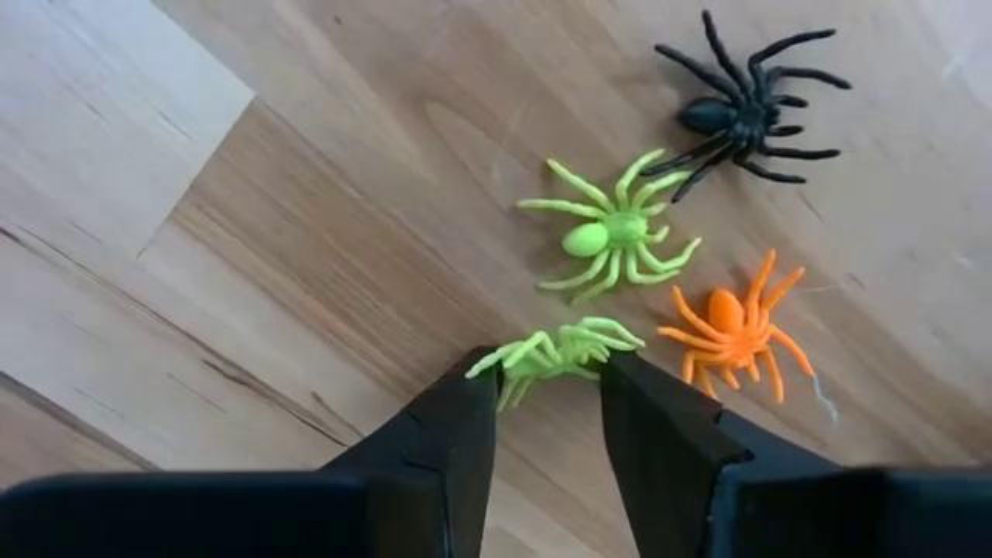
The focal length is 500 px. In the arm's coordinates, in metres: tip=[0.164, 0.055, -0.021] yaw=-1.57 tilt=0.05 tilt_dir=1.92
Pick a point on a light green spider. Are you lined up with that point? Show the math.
Light green spider: pixel (554, 349)
Spot straight below the gripper: (554, 364)
Offset right in the image: about -0.001 m
Offset up in the image: about 0.008 m
Image right, in the arm's axes = (cos(yaw), sin(yaw)) = (cos(-1.57), sin(-1.57)) = (0.001, -1.000)
Image up, in the arm's axes = (-sin(yaw), cos(yaw)) = (1.000, 0.001)
Move = offset right * image right + offset up * image up = -0.001 * (0.001, -1.000) + 0.008 * (1.000, 0.001) = (0.008, 0.001) m
Goal = tip + move = (0.164, 0.055) + (0.008, 0.001) = (0.172, 0.056) m
Distance to move = sqrt(0.008^2 + 0.001^2) = 0.008 m
Lined up (within 0.02 m)? 0.008 < 0.02, so yes
